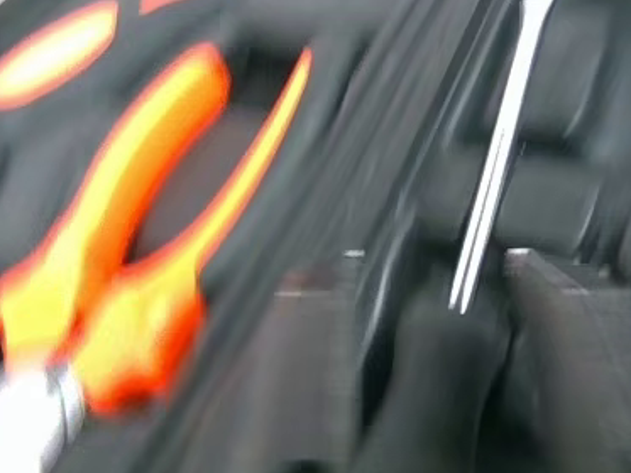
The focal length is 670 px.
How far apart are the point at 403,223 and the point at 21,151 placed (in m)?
0.09

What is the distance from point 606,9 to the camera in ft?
0.51

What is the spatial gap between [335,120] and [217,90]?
0.131 ft

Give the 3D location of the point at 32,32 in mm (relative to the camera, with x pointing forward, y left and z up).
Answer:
(194, 78, 57)

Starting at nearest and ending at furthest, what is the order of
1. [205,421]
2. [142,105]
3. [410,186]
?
1. [205,421]
2. [410,186]
3. [142,105]

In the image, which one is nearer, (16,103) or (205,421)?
(205,421)

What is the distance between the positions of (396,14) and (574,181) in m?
0.06

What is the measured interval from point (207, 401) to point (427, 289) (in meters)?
0.04

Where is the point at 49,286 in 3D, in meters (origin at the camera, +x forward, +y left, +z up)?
(0.134, 0.050, -0.010)

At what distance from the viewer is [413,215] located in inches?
5.03

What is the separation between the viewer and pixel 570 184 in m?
0.12

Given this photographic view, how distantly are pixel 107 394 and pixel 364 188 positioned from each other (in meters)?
0.06

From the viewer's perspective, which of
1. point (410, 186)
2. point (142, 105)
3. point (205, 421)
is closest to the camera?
point (205, 421)

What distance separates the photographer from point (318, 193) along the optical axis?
13.0 centimetres

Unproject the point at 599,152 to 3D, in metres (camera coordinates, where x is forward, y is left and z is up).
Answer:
(0.132, -0.058, 0.017)

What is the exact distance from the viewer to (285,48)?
0.17m

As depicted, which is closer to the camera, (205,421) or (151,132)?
(205,421)

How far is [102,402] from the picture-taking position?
118 millimetres

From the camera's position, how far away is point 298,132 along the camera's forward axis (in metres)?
0.14

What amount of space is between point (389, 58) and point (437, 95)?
0.02 m

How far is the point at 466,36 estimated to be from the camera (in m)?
0.15

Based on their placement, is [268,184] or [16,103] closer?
[268,184]

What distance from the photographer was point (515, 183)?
0.13 meters
